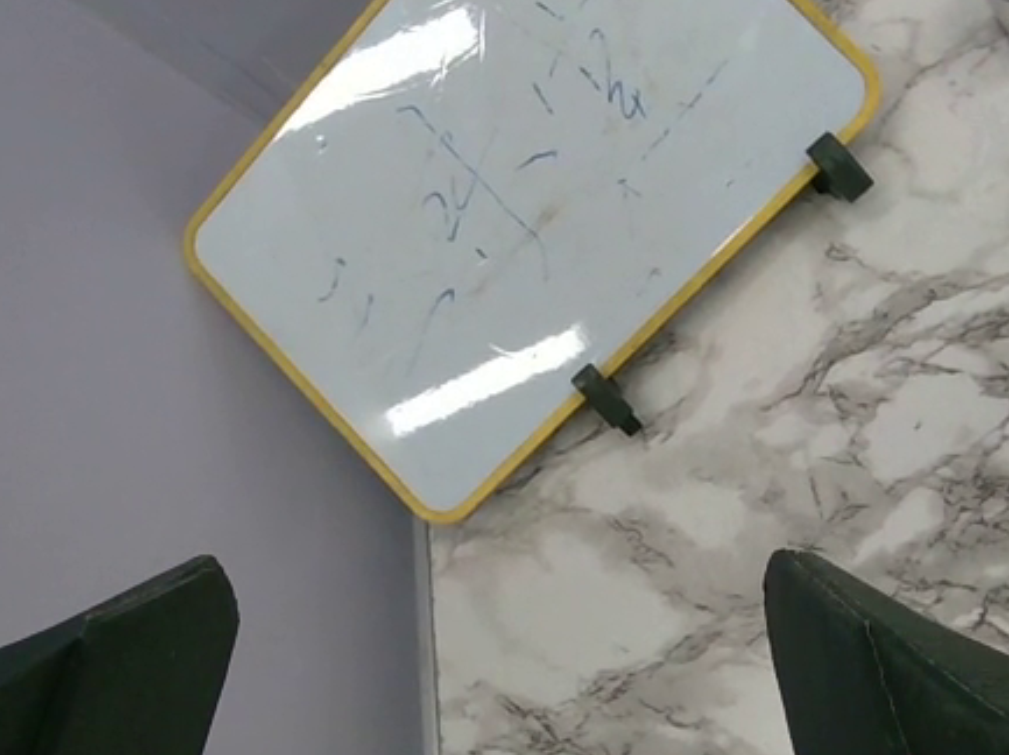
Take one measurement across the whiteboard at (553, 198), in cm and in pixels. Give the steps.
Actual size ≈ 20.9 cm
Endpoints: (368, 12), (669, 314)
Size in pixels = √((669 − 368)² + (314 − 12)²) = 426 px
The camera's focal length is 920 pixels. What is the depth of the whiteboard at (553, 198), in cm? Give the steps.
Depth = focal length × actual size ÷ size in pixels = 920 × 20.9 ÷ 426 = 45.1 cm
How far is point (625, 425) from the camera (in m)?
0.437
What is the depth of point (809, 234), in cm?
43.1
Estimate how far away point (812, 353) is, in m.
0.412
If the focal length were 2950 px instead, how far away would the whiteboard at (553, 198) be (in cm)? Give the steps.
Depth = focal length × actual size ÷ size in pixels = 2950 × 20.9 ÷ 426 = 144.7 cm
